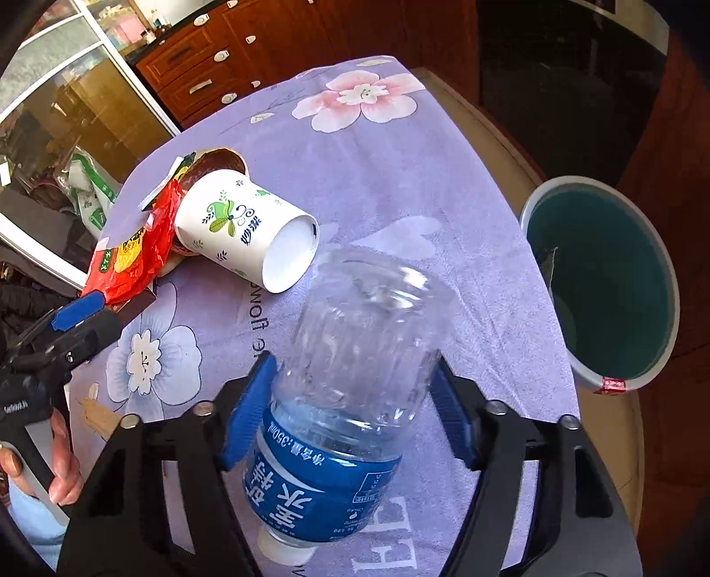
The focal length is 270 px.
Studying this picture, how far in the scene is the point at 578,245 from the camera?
282 millimetres

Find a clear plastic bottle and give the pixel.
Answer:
[355,355]

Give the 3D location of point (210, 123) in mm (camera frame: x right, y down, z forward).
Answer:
(-243, -279, 360)

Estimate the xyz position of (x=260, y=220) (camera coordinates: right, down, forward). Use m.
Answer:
(-0.050, -0.036, 0.140)

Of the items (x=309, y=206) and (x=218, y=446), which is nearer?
(x=218, y=446)

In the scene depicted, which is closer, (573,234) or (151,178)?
(573,234)

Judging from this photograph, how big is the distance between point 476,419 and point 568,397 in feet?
0.321

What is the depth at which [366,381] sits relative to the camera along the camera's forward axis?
3.31 inches

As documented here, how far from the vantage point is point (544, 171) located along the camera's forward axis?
583 mm

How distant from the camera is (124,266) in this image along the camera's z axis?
215 millimetres

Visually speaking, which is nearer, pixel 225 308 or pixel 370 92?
pixel 225 308

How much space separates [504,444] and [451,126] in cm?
25.4

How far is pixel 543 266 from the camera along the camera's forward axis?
312 millimetres

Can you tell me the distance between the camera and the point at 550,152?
0.515 metres

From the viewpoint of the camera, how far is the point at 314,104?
28.3 cm

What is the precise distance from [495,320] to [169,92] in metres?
1.462

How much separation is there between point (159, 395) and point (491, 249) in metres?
0.279

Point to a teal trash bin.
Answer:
[608,284]

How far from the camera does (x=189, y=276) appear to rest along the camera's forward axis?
0.216 meters
